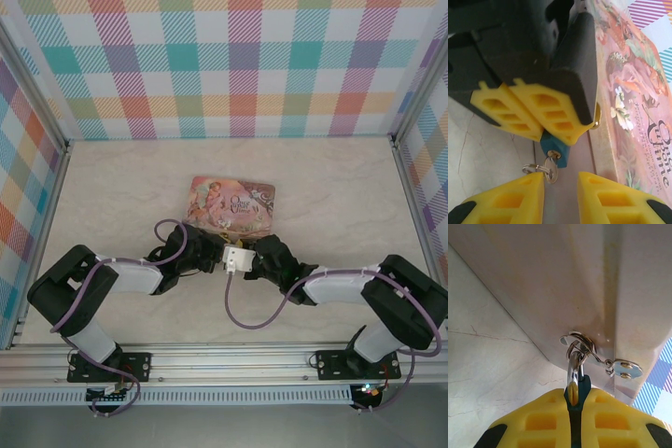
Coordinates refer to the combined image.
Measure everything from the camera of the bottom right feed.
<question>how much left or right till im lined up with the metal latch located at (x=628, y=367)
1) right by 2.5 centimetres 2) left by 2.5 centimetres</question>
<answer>1</answer>
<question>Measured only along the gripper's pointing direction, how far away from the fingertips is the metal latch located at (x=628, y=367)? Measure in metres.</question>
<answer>0.008 metres.</answer>
